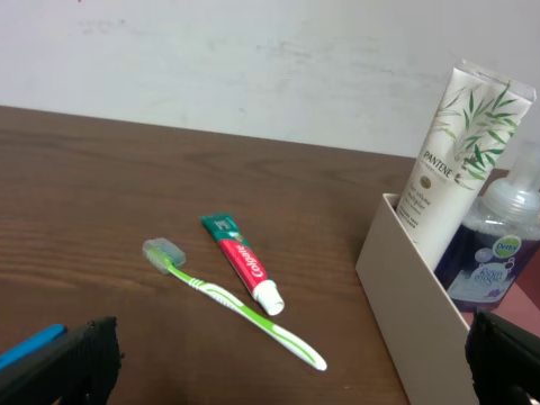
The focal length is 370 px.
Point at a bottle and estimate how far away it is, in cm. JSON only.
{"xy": [487, 100], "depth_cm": 23.8}
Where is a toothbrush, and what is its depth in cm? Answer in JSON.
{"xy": [164, 254], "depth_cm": 32.6}
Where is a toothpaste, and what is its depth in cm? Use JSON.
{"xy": [219, 224], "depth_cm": 37.6}
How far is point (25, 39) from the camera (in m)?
0.50
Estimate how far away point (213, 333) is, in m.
0.28
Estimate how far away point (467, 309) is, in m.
0.34
